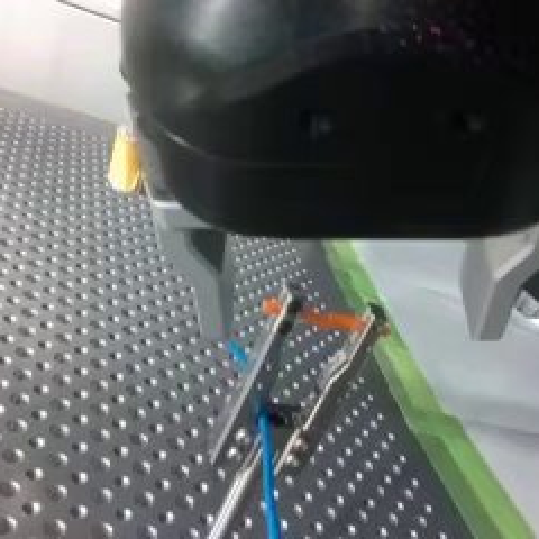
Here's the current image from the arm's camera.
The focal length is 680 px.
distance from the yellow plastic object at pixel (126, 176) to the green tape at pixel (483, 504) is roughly 292 mm
